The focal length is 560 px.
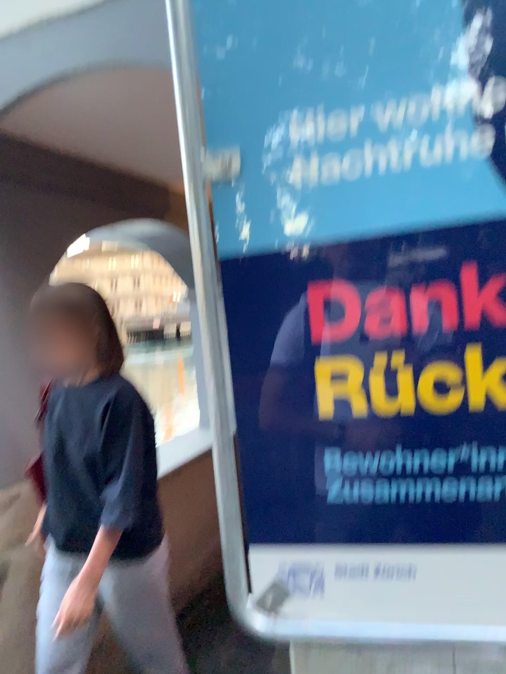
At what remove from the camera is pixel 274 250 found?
28.4 inches

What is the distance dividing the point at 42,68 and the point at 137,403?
1.04 metres

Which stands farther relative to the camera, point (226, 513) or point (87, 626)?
point (87, 626)

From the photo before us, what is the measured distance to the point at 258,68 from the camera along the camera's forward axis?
70cm

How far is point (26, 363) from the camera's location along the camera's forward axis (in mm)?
2146

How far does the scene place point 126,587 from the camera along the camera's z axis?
5.27ft

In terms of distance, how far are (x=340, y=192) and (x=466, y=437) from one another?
335mm

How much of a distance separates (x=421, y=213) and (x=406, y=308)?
0.38 feet

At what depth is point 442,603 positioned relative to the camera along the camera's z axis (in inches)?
27.0

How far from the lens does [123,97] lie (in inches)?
65.3

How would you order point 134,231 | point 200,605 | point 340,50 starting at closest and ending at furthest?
point 340,50
point 134,231
point 200,605

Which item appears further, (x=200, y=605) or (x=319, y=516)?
(x=200, y=605)

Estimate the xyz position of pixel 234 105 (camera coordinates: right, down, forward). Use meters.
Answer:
(-0.02, -0.29, 0.73)

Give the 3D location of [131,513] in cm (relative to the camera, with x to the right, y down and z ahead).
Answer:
(-31, 47, 145)

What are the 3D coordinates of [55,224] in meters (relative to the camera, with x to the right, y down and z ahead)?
(-0.82, -0.44, 2.35)

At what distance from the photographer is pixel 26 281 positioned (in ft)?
7.18

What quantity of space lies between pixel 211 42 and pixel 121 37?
38.9 inches

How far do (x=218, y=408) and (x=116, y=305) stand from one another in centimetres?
234

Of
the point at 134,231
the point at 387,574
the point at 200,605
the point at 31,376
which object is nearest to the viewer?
the point at 387,574

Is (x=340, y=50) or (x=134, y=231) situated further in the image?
(x=134, y=231)

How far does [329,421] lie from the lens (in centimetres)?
71

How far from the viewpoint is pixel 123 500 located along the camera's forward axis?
4.82 feet

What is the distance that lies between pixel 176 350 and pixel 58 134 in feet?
6.63
